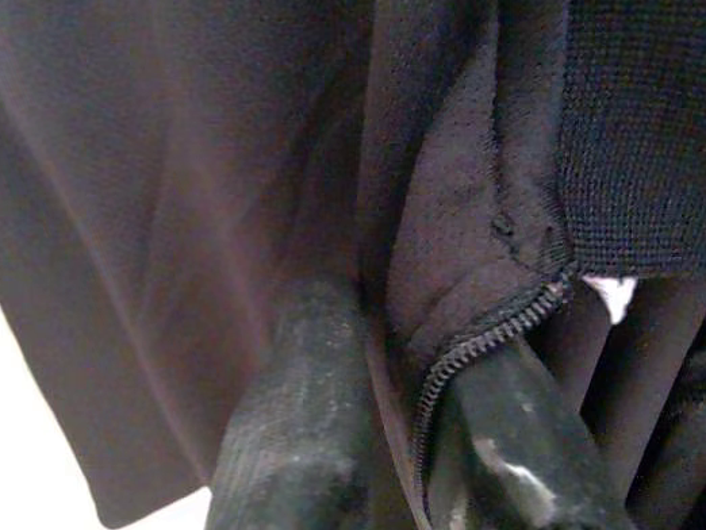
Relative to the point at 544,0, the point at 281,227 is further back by 1.9 inches.
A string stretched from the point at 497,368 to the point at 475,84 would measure 1.5 inches.
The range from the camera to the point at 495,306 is 2.5 inches.
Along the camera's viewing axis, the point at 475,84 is 3.0 inches out.
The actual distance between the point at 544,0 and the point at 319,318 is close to 2.0 inches.
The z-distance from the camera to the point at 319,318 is 2.8 inches.
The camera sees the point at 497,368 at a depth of 2.4 inches.
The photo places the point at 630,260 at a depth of 2.7 inches.
